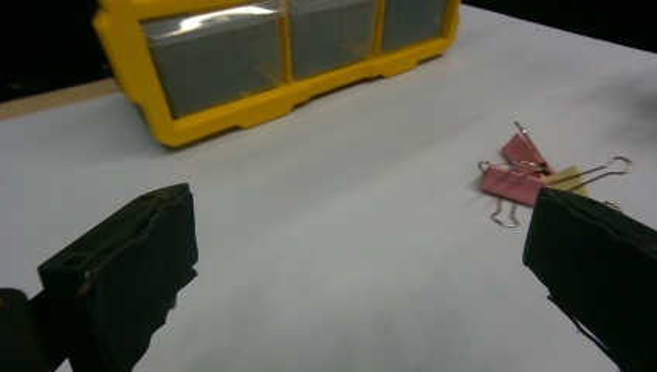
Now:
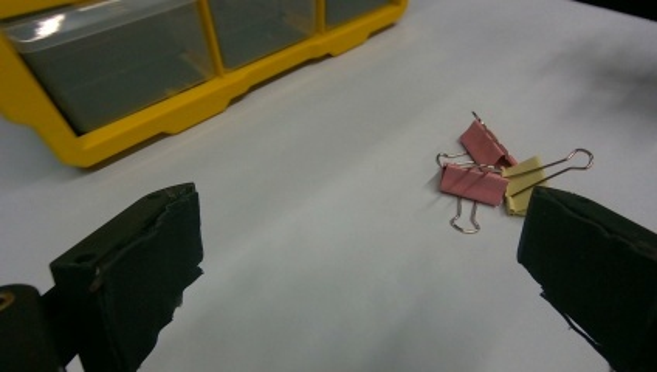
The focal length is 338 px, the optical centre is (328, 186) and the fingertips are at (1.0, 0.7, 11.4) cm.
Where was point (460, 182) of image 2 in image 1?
[501, 182]
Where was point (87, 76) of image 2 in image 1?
[189, 72]
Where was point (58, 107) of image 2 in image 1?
[165, 94]
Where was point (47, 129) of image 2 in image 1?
[154, 109]
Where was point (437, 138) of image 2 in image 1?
[480, 149]
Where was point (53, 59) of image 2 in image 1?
[169, 54]
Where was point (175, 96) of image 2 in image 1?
[249, 97]
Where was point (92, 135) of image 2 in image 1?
[183, 120]
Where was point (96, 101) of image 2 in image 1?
[191, 93]
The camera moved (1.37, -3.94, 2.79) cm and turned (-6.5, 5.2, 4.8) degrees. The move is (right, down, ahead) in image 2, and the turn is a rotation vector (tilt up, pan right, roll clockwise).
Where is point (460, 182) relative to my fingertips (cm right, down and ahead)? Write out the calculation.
Match in image 1: (501, 182)
Lens distortion: small
Without the rotation = (501, 182) rotated by (6.5, -5.2, -4.8) degrees = (463, 132)
Disparity in y = 132 − 182 = -50 px
Pixels from centre = 132 − 186 = -54 px
Depth = (focal length × move down − pixels from centre × move ahead) / disparity = (338 × (-3.94) − (-54) × 2.79) / (-50) = (-1331.72 − (-150.66)) / (-50) = -1181.06 / (-50) = 23.6 cm
Right of the camera = (x − centre x) × depth / focal length = (460 − 328) × 23.6 / 338 = 9.2 cm
Down from the camera = (y − centre y) × depth / focal length = (182 − 186) × 23.6 / 338 = -0.3 cm
Offset = (right, down, depth) − fingertips = (9.2, -0.3, 23.6) − (1.0, 0.7, 11.4) = (8.2, -1.0, 12.2) cm
Between the fingers? no
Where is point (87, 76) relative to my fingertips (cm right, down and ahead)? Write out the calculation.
Match in image 1: (189, 72)
Lens distortion: small
Without the rotation = (189, 72) rotated by (6.5, -5.2, -4.8) degrees = (132, 36)
Disparity in x = 132 − 87 = 45 px
Pixels from centre = 132 − 328 = -196 px
Depth = (focal length × move right − pixels from centre × move ahead) / disparity = (338 × 1.37 − (-196) × 2.79) / 45 = (463.06 − (-546.84)) / 45 = 1009.9 / 45 = 22.4 cm
Right of the camera ≈ -16.2 cm
Down from the camera ≈ -7.4 cm
Offset = (right, down, depth) − fingertips = (-16.2, -7.4, 22.4) − (1.0, 0.7, 11.4) = (-17.2, -8.1, 11.0) cm
Between the fingers? no
